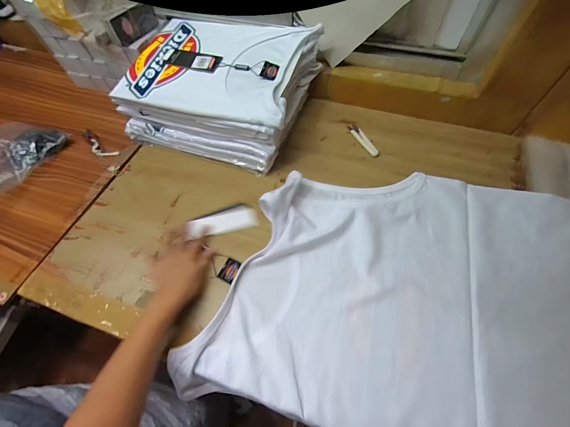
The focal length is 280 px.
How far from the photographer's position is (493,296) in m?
0.414

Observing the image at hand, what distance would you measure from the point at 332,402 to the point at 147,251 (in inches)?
14.38

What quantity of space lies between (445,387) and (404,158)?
395mm

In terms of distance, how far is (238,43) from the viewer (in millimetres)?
571

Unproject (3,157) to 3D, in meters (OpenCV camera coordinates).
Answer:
(-0.579, -0.115, 0.567)

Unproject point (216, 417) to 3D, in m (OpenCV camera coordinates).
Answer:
(-0.226, 0.672, 0.909)

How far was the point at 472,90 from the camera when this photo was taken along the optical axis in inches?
21.90

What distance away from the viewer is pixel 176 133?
21.99 inches

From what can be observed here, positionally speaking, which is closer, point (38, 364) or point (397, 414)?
point (397, 414)

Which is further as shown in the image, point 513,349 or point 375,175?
point 375,175

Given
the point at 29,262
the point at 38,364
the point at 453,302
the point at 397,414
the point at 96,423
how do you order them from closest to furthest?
1. the point at 96,423
2. the point at 397,414
3. the point at 453,302
4. the point at 29,262
5. the point at 38,364

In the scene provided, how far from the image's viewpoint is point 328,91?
65.0cm

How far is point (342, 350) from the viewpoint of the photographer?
1.260 ft

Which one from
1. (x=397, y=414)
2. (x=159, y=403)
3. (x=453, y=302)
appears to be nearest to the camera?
(x=397, y=414)

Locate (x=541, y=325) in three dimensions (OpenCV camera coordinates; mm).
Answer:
(363, 158, 390)

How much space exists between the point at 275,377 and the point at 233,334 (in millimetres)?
81

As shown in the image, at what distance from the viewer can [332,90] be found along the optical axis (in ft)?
2.121

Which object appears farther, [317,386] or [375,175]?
[375,175]

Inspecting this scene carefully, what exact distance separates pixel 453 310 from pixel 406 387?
131mm

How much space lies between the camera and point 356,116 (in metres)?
0.627

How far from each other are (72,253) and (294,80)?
0.531 metres

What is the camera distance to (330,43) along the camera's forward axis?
0.600m

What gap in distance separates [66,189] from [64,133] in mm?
166
